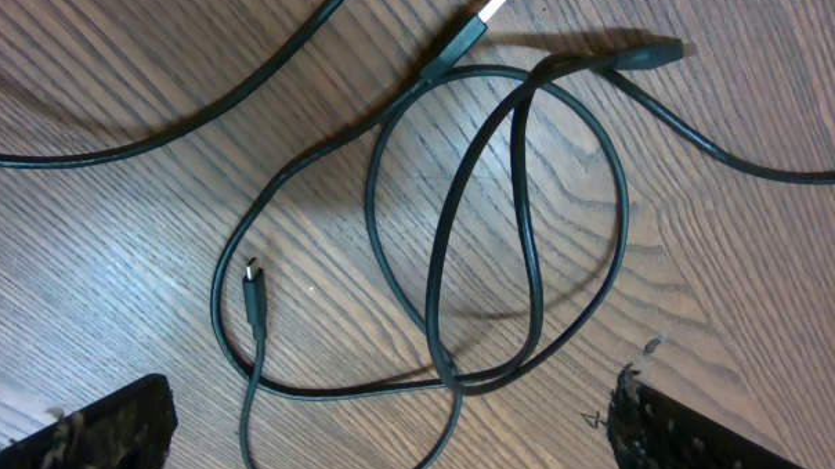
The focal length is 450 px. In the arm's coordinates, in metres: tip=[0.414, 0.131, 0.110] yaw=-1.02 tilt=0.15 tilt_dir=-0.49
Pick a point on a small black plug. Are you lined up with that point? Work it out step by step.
Small black plug: pixel (250, 278)
Where the gripper would land: (359, 220)
Error right in the picture ≈ -0.049 m
Error up in the picture ≈ -0.025 m
Picture right, in the arm's axes = (cos(yaw), sin(yaw)) = (cos(-1.02), sin(-1.02)) = (0.523, -0.852)
Picture up, in the arm's axes = (-sin(yaw), cos(yaw)) = (0.852, 0.523)
Move = error right × picture right + error up × picture up = -0.049 × (0.523, -0.852) + (-0.025) × (0.852, 0.523) = (-0.047, 0.029) m
Target = tip + move = (0.414, 0.131) + (-0.047, 0.029) = (0.367, 0.160) m
Length of the move = √((-0.047)² + 0.029²) = 0.055 m
Lined up (within 0.02 m)? 0.055 ≥ 0.02, so no
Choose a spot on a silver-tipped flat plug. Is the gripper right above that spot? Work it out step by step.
Silver-tipped flat plug: pixel (483, 15)
Where the gripper would land: (359, 220)
Error right in the picture ≈ 0.044 m
Error up in the picture ≈ 0.082 m
Picture right, in the arm's axes = (cos(yaw), sin(yaw)) = (cos(-1.02), sin(-1.02)) = (0.523, -0.852)
Picture up, in the arm's axes = (-sin(yaw), cos(yaw)) = (0.852, 0.523)
Move = error right × picture right + error up × picture up = 0.044 × (0.523, -0.852) + 0.082 × (0.852, 0.523) = (0.093, 0.005) m
Target = tip + move = (0.414, 0.131) + (0.093, 0.005) = (0.507, 0.136) m
Length of the move = √(0.093² + 0.005²) = 0.093 m
Lined up (within 0.02 m)? 0.093 ≥ 0.02, so no
